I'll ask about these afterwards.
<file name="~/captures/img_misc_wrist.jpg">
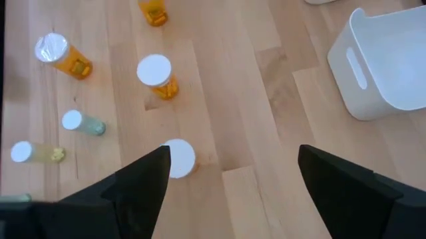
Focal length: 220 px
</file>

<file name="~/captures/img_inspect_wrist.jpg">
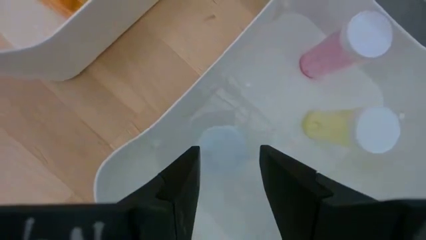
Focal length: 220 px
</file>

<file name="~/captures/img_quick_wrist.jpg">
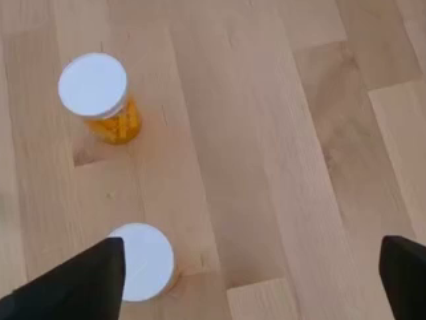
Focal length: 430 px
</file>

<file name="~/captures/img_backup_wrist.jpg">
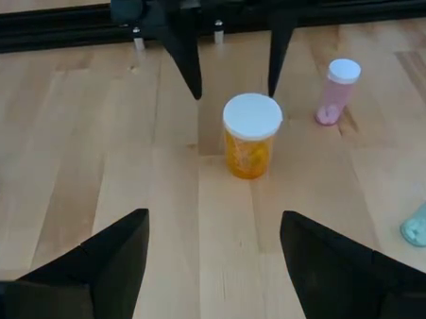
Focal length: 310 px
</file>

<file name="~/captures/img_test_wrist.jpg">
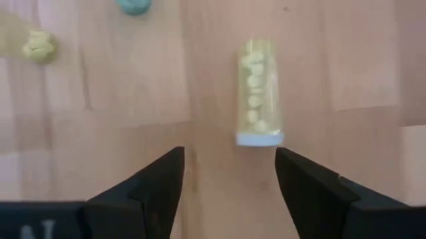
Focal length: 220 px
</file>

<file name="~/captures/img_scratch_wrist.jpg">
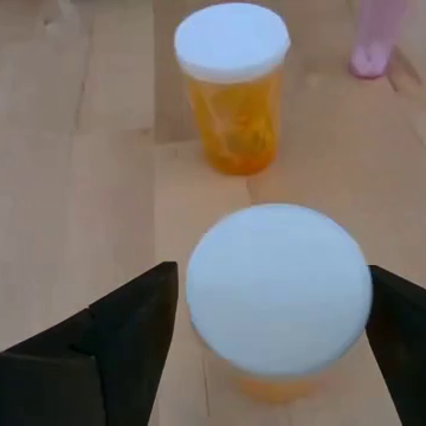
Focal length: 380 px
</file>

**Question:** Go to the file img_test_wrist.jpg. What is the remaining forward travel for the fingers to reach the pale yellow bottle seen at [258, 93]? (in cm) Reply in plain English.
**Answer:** 4 centimeters forward.

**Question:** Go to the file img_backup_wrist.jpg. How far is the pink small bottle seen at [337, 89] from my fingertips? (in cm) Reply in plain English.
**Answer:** About 22 centimeters from the pink small bottle seen at [337, 89].

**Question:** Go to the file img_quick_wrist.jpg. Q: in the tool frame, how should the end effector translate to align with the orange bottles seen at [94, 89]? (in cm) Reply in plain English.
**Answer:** Adjust 9 centimeters left and 2 centimeters up.

